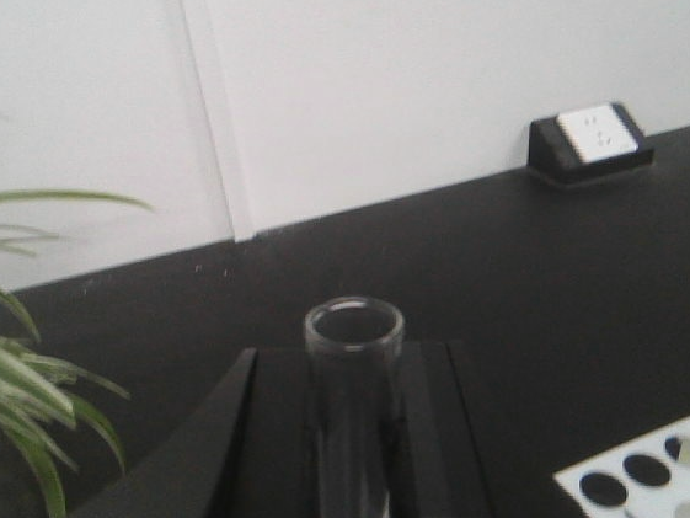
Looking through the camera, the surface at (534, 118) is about 34.2 inches away.
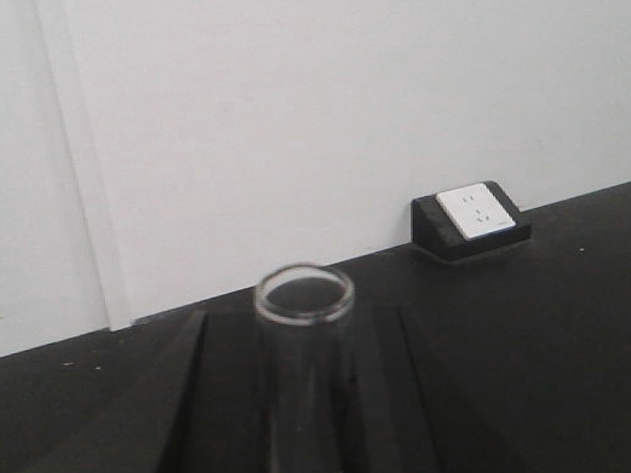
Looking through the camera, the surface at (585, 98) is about 38.0 inches away.
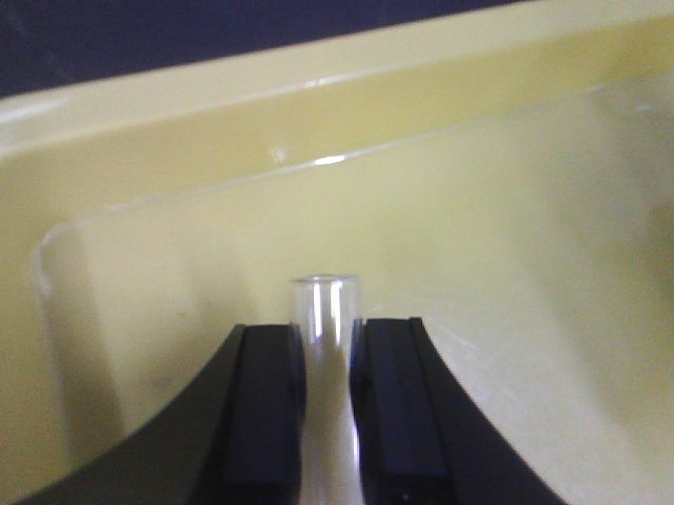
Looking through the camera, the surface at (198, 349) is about 6.0 inches away.
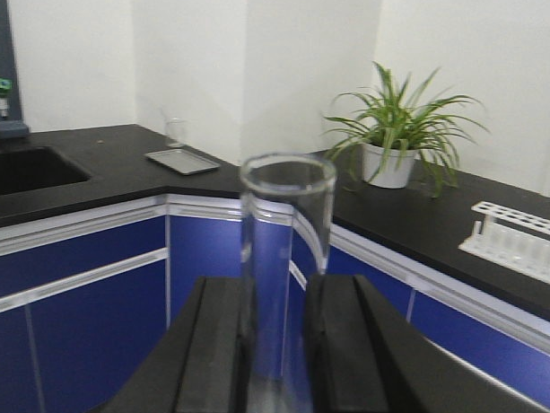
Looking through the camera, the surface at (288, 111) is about 60.7 inches away.
